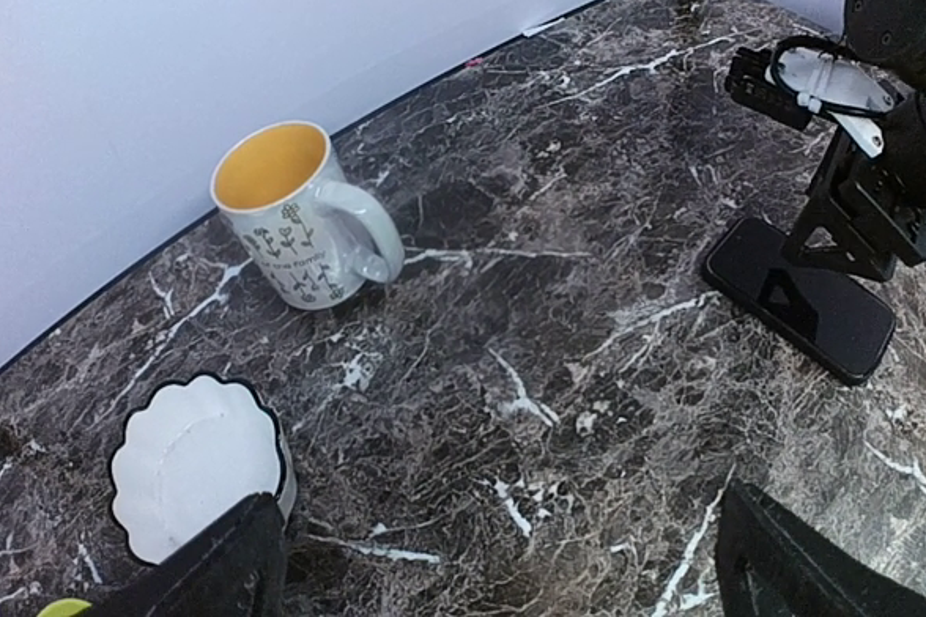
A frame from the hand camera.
Question: From the phone seen at (837, 321) to the small white dish seen at (203, 447): what is the 3D move in camera-relative left/right, up/down and forward/back? In cm, please.
Answer: Left by 44.4 centimetres, down by 8.7 centimetres, back by 0.3 centimetres

Question: In the wrist camera image, does the phone need to be moved right or left to be at the patterned mug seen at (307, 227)?
Answer: Left

Question: Does a 30 centimetres forward stroke of the gripper leave the fingertips short of the patterned mug?
Answer: No

Question: Down or up in the picture: which way must the small white dish seen at (203, 447) go to end up at the patterned mug?
Answer: Up

